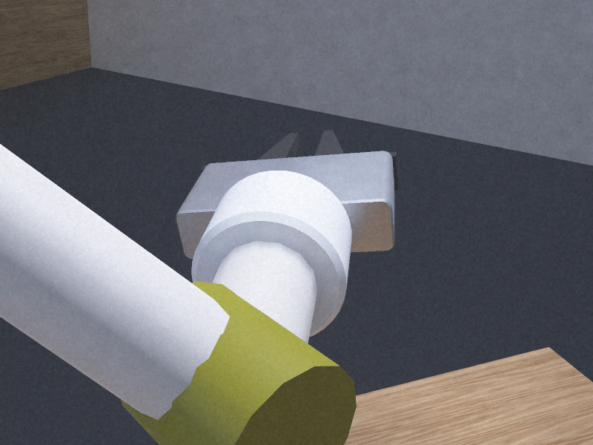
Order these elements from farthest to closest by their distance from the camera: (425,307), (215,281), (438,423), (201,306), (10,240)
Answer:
(425,307), (438,423), (215,281), (201,306), (10,240)

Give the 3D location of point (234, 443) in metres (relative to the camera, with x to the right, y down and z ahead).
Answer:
(-0.018, 0.064, 0.194)

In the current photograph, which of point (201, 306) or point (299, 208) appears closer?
point (201, 306)

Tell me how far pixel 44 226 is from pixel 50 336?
35 mm

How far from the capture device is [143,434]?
55.60 inches

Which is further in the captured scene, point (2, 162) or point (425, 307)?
point (425, 307)

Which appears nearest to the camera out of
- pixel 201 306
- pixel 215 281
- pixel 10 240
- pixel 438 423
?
pixel 10 240

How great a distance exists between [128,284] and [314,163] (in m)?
0.184

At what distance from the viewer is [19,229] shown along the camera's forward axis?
0.665ft

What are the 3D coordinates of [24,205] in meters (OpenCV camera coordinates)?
(-0.084, -0.005, 0.206)

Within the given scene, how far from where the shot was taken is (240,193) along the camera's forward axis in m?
0.307

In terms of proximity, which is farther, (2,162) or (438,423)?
(438,423)

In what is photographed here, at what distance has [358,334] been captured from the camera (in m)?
1.788

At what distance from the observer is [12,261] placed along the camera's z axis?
201mm

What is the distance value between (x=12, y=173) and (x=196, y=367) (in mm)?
84

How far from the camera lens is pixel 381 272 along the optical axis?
210.0 cm

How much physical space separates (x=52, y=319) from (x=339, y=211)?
151 millimetres

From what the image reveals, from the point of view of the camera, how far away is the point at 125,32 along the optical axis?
4043mm

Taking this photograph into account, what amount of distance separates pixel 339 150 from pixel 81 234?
0.736 ft

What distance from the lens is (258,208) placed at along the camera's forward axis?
0.938 ft

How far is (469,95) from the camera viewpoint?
10.755 feet

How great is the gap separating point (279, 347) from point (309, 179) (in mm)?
121

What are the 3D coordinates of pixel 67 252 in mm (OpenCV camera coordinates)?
(-71, 9, 206)
